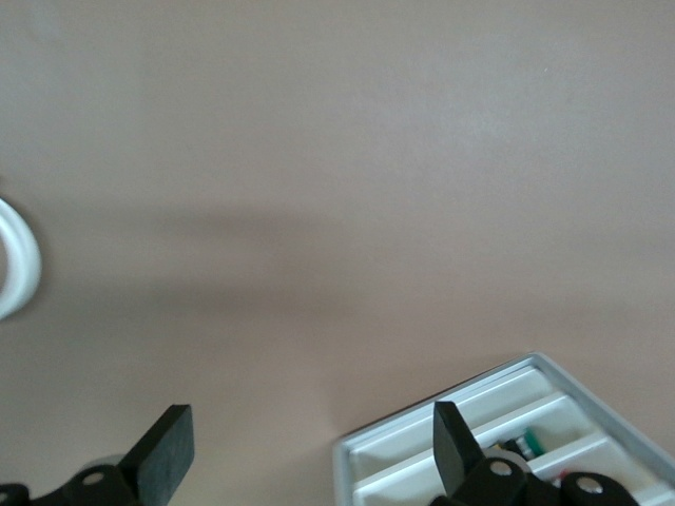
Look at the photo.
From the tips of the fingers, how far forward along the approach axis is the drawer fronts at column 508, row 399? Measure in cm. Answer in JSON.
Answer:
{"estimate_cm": 32}
